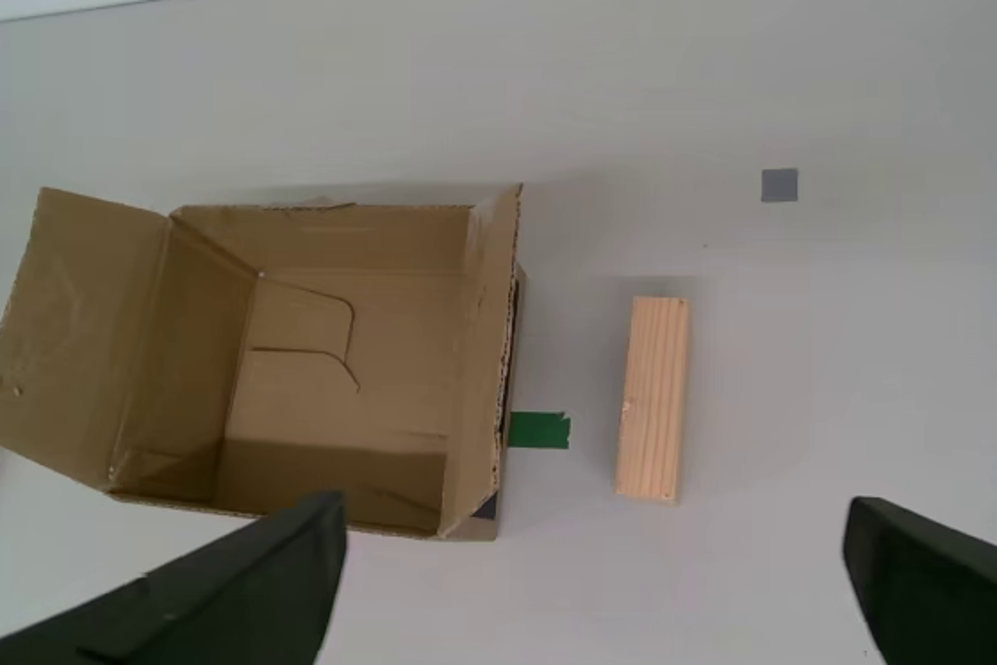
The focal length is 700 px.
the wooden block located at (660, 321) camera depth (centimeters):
43
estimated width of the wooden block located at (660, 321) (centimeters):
4
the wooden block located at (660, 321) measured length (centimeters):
12
